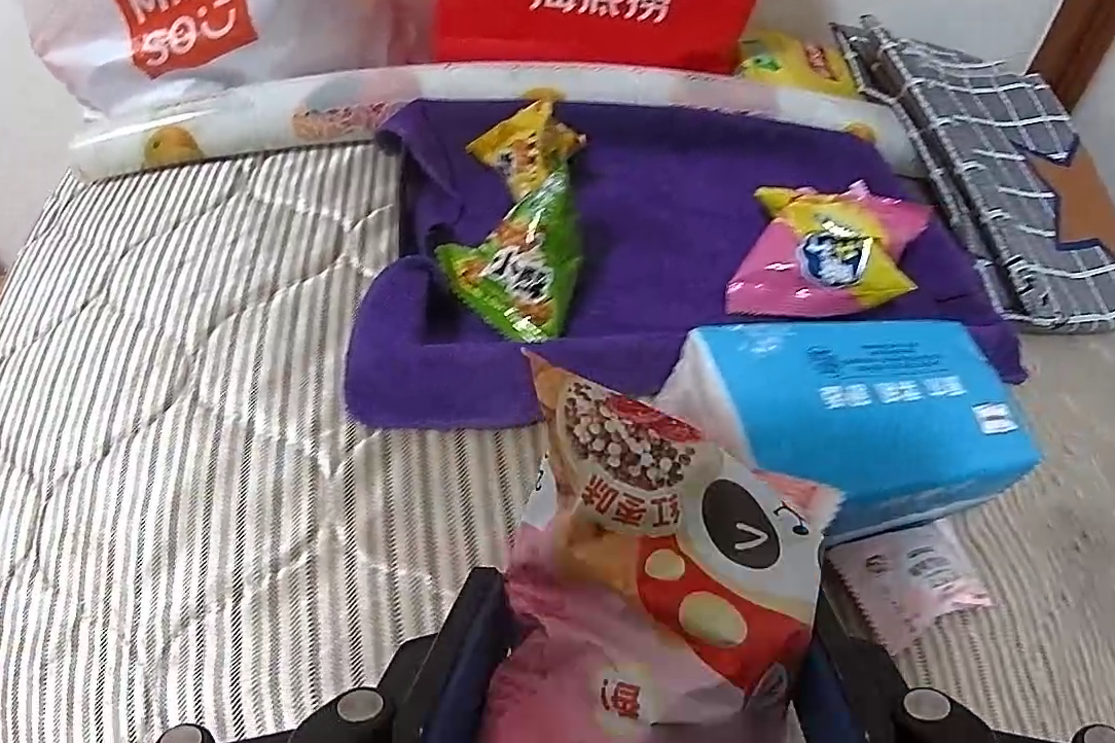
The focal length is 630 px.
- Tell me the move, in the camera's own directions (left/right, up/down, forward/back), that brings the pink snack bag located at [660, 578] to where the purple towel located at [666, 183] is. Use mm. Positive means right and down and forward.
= [13, -176, 292]
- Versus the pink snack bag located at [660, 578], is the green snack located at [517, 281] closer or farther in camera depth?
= farther
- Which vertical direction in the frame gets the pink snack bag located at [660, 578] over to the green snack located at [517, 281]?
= up
